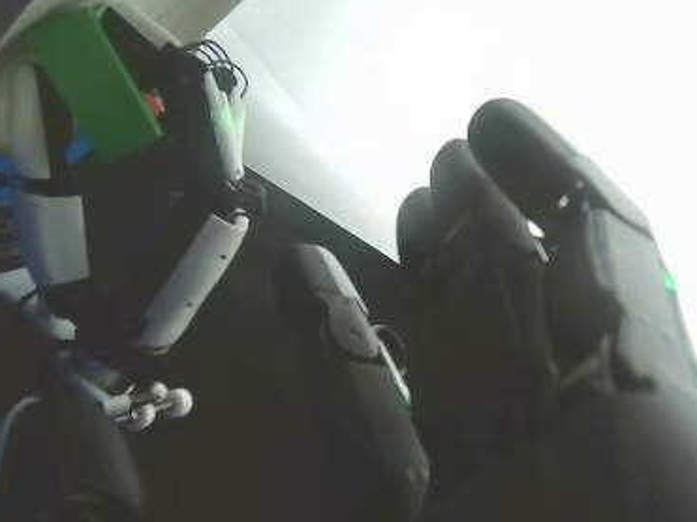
Input: Let me know the depth of the point at (324, 6).
Output: 0.484 m.
Input: What's the camera's distance to the point at (310, 130)?
Output: 0.590 m.
Input: How far from the camera would you say the point at (399, 46) is?
Output: 0.482 m.
Input: please estimate depth for the point at (696, 111)
Output: 0.411 m.
Input: Which is at less depth: the point at (322, 126) or the point at (639, 136)?
Output: The point at (639, 136).
Input: What's the distance from my viewpoint to the point at (491, 47)?
Output: 0.449 m.
